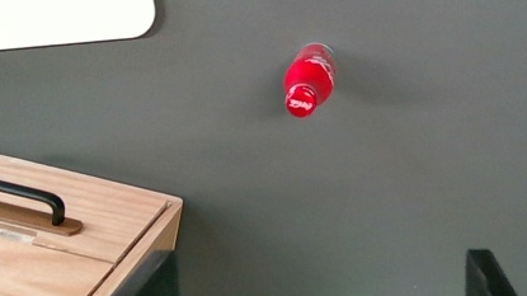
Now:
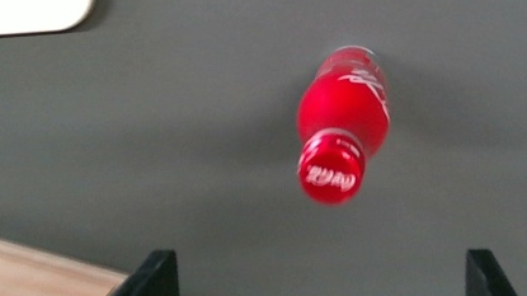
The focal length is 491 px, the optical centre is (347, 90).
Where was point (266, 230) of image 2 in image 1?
[263, 159]
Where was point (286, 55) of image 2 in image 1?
[273, 49]
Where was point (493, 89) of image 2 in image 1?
[398, 67]
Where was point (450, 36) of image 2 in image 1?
[371, 35]
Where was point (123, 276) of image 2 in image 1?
[172, 193]
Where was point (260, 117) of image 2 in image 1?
[258, 88]
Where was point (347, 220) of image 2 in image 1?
[313, 151]
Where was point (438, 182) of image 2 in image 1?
[369, 125]
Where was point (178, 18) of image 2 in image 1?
[206, 28]
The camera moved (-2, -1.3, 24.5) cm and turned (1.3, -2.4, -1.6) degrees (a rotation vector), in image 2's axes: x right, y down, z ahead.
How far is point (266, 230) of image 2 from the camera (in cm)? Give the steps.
In image 1: (263, 159)
Lens distortion: small
Corrected for the turn = (263, 159) rotated by (-1.3, 2.4, 1.6) degrees = (282, 168)
Parallax in y = 168 − 230 = -62 px
Pixels from centre = 168 − 90 = 78 px
Depth = (focal length × move down − pixels from centre × move ahead) ÷ parallax = (491 × (-1.3) − 78 × 24.5) ÷ (-62) = (-638.3 − 1911) ÷ (-62) = -2549.3 ÷ (-62) = 41.1 cm
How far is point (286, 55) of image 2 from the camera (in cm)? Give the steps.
In image 1: (273, 49)
Lens distortion: small
Corrected for the turn = (273, 49) rotated by (-1.3, 2.4, 1.6) degrees = (295, 59)
Parallax in x = 295 − 286 = 9 px, too small to triangulate
Estimated depth ≈ 36.8 cm
